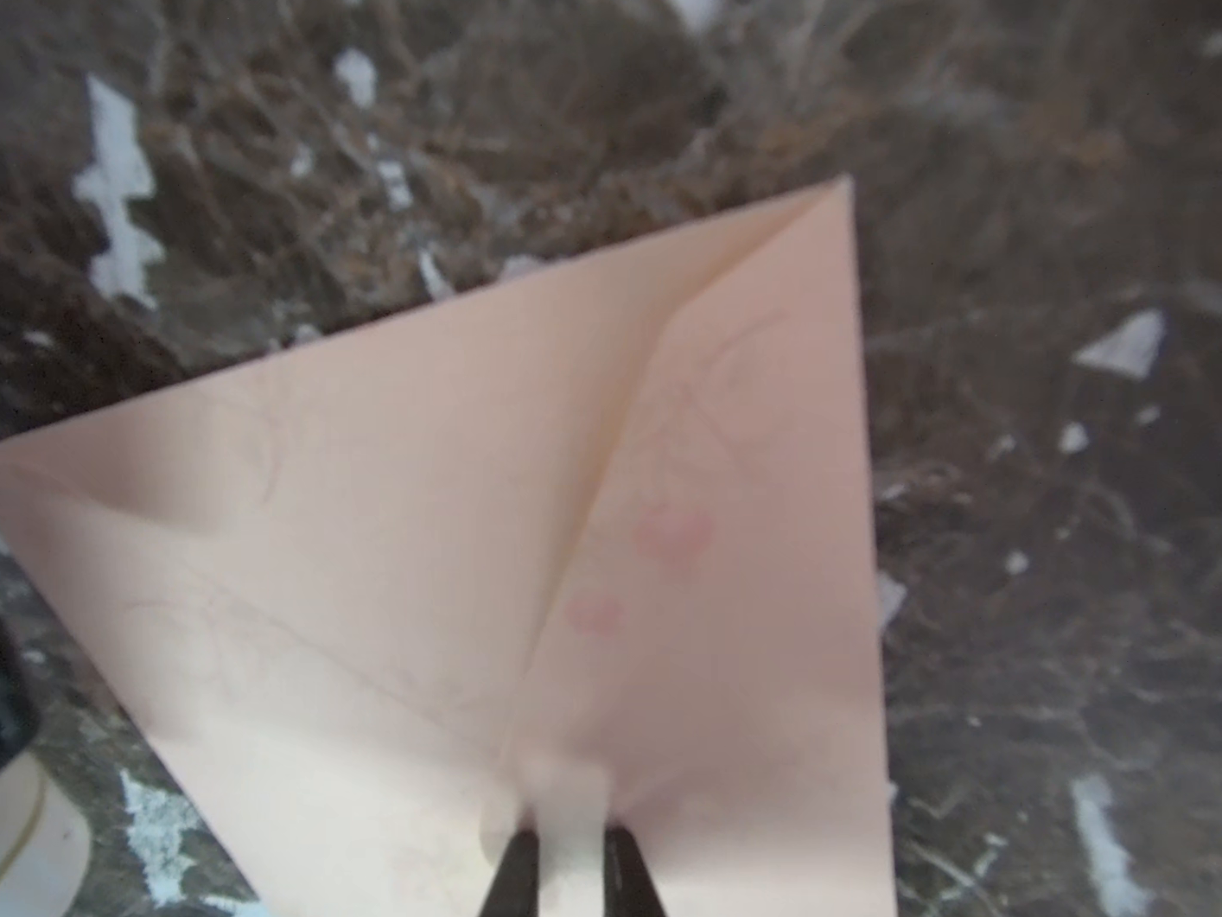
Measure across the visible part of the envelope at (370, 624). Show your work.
Real size ≈ 11.4 cm
Edge pixels: (81, 645), (874, 589)
Size in pixels = √((874 - 81)² + (645 - 589)²) = 795 px
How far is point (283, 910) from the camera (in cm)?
11.3
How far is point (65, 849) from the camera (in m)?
0.078
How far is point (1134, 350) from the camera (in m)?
0.057
